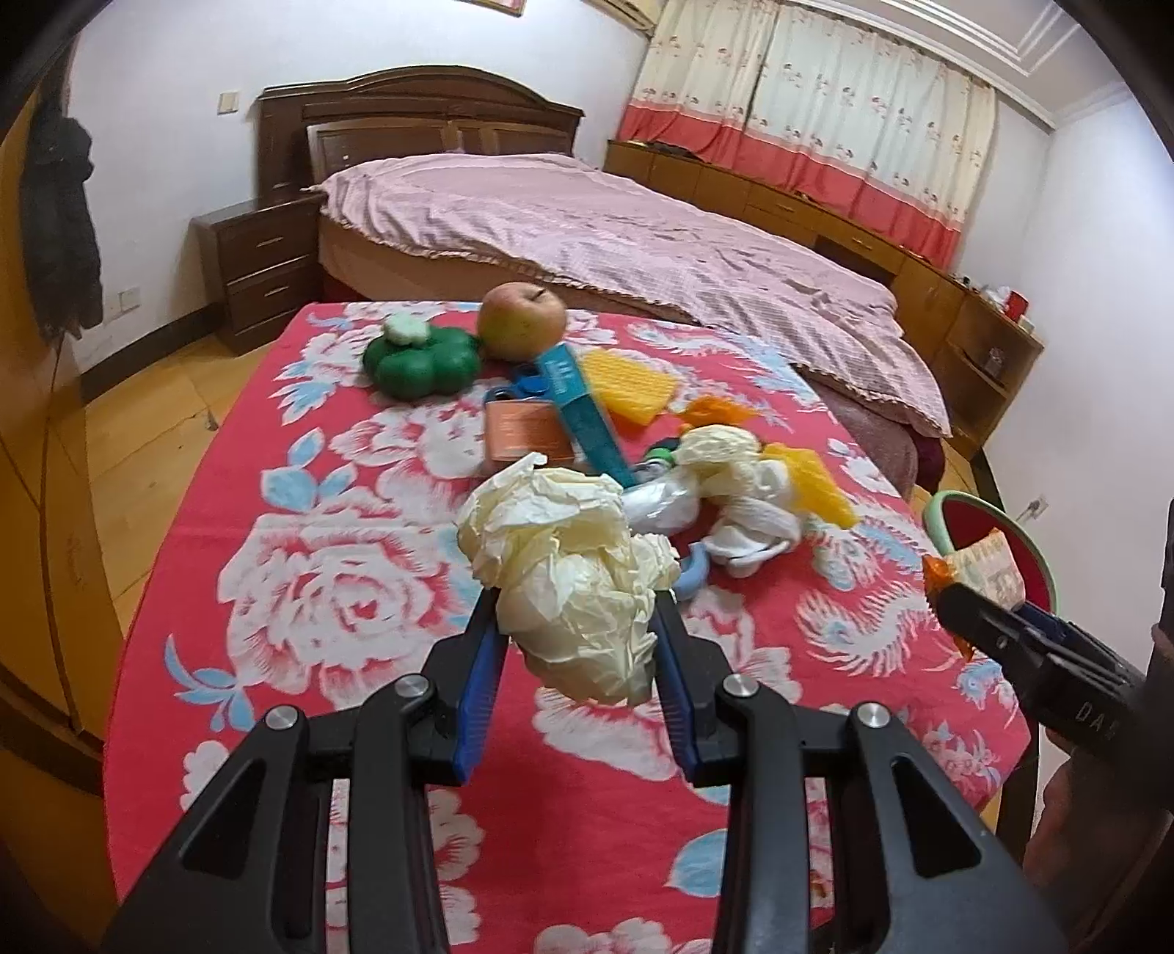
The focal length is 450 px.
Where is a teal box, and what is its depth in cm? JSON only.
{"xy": [582, 415], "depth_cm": 21.1}
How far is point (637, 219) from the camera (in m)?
1.377
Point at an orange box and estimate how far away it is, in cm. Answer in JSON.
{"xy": [522, 434], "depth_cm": 23.3}
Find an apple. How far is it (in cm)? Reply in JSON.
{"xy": [522, 320], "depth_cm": 32.6}
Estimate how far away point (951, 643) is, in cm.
22.8
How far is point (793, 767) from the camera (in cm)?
5.3
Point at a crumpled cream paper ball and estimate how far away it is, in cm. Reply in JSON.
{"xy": [564, 566], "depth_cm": 10.2}
